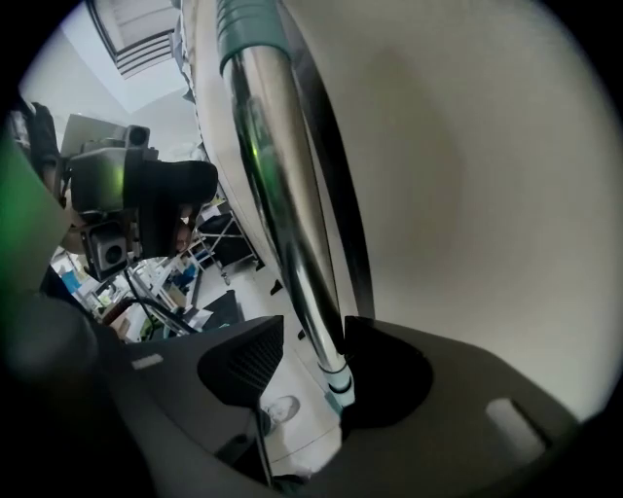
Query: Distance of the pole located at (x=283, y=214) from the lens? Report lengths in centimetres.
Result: 5.6 centimetres
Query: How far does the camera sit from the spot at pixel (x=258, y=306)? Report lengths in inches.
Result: 50.5 inches
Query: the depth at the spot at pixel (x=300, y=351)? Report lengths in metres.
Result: 0.838 metres
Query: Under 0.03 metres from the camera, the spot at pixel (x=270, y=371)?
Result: no
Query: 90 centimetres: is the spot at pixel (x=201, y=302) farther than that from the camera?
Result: yes
